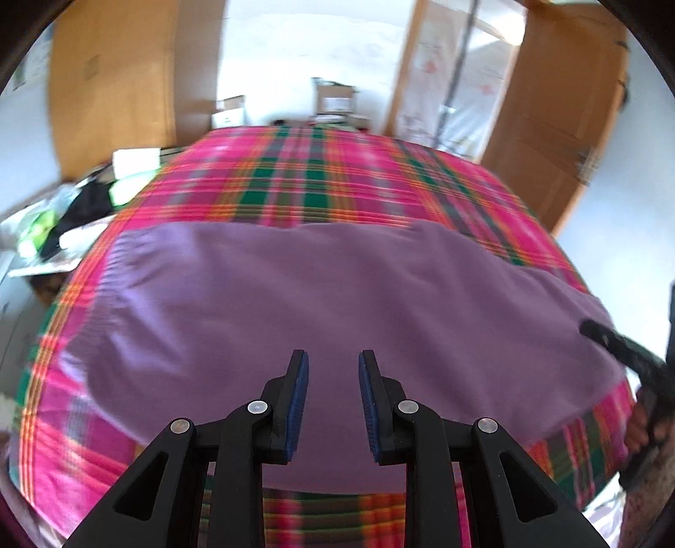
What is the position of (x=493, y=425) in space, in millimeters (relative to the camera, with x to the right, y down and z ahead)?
(49, 42, 62)

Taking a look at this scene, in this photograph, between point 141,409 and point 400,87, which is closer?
point 141,409

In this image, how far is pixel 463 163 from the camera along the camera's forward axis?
1.795 feet

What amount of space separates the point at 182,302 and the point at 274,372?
7.7 cm

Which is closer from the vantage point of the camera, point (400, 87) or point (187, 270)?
point (187, 270)

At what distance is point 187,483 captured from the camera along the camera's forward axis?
45mm

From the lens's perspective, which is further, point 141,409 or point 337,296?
point 337,296

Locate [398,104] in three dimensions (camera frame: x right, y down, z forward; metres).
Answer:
(0.346, -1.022, 1.140)

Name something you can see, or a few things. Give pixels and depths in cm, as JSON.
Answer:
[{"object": "purple garment", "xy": [338, 312], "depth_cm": 16.6}, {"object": "plaid bedcover", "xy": [321, 177], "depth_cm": 34.4}]

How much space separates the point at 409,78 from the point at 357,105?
33.4 centimetres

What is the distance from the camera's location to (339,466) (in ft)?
0.34

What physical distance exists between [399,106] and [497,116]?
2.757ft

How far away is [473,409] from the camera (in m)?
0.14

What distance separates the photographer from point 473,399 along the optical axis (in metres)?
0.14

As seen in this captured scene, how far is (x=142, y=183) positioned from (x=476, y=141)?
2.04m

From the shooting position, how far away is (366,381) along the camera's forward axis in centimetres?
9.3

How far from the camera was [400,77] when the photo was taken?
39.74 inches

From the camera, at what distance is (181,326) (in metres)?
0.14
